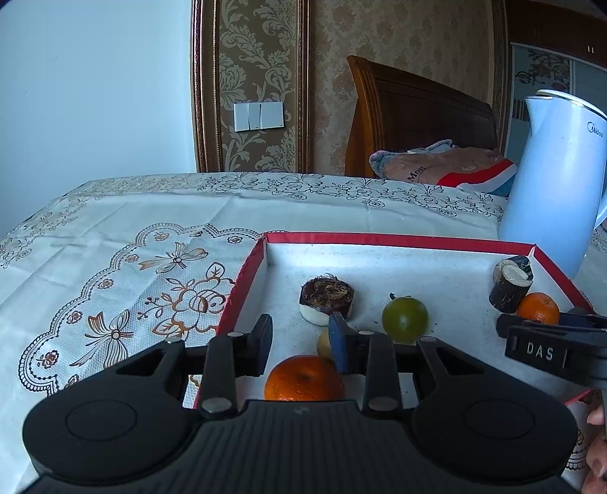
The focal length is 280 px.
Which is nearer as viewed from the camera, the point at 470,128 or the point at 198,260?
the point at 198,260

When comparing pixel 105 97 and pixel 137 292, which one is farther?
pixel 105 97

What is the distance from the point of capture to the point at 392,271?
263 mm

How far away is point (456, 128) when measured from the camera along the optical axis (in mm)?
1443

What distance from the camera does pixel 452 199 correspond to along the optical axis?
0.467m

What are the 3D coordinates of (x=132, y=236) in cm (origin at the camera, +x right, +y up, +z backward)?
(-22.2, 2.2, -32.9)

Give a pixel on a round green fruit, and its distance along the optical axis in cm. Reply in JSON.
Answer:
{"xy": [405, 319], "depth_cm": 18.0}

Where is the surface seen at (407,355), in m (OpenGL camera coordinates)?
(0.038, -0.037, -0.092)

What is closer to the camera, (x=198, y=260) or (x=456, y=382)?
(x=456, y=382)

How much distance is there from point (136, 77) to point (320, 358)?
0.879 m

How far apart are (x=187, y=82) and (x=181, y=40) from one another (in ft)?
0.460

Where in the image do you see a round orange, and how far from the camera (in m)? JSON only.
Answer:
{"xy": [304, 380], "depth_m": 0.134}

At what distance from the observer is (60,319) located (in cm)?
19.3

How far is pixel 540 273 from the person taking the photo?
0.786ft

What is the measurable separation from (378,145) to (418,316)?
1025 millimetres

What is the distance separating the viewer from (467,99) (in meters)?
1.540

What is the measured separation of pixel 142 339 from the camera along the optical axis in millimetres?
188

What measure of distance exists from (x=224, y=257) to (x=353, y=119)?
1009 mm

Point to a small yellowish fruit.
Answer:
(324,344)

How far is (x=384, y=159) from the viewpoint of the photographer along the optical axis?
105.2cm
